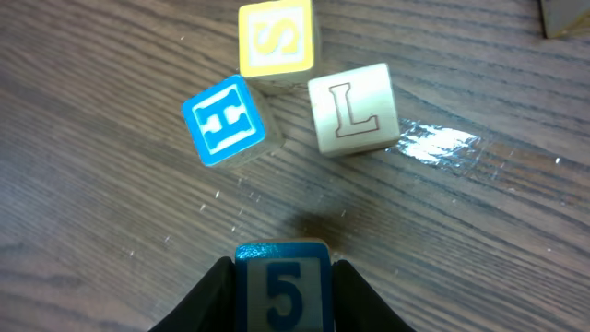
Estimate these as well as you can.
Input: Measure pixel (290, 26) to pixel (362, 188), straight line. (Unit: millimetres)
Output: 78 mm.
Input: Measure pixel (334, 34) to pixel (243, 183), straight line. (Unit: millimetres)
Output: 86 mm.
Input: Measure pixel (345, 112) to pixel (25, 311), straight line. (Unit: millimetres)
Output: 224 mm.
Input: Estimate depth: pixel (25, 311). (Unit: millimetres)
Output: 181 mm.
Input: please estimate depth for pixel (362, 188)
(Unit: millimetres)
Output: 141 mm.
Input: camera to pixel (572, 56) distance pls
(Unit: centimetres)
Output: 12.5 cm.
